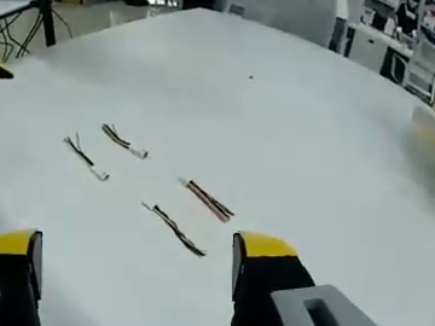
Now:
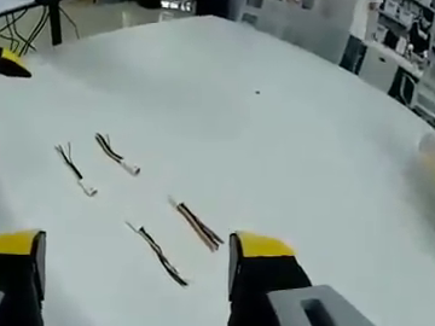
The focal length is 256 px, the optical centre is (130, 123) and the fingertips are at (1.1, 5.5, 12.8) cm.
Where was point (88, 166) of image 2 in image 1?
[98, 153]
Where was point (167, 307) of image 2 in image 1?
[187, 277]
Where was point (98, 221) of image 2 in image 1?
[111, 203]
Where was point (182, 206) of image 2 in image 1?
[192, 183]
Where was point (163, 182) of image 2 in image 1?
[172, 163]
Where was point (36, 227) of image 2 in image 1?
[38, 223]
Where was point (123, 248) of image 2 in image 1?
[138, 225]
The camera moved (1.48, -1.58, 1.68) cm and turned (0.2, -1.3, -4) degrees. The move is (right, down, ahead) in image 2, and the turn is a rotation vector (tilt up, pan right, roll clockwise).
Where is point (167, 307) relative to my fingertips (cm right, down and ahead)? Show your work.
Match in image 1: (187, 277)
Lens distortion: too large to triangulate
Depth ≈ 18.3 cm
Right of the camera ≈ 3.3 cm
Down from the camera ≈ 16.4 cm
Offset = (right, down, depth) - fingertips = (3.3, 16.4, 18.3) - (1.1, 5.5, 12.8) = (2.2, 10.9, 5.5) cm
If I closed now, would that point be between the fingertips? no
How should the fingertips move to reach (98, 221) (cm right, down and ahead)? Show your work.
Match in image 1: (111, 203)
Lens distortion: too large to triangulate
Depth ≈ 25.8 cm
Right of the camera ≈ -3.4 cm
Down from the camera ≈ 10.5 cm
Offset = (right, down, depth) - fingertips = (-3.4, 10.5, 25.8) - (1.1, 5.5, 12.8) = (-4.5, 5.0, 13.0) cm
If I closed now, would that point be between the fingertips? no
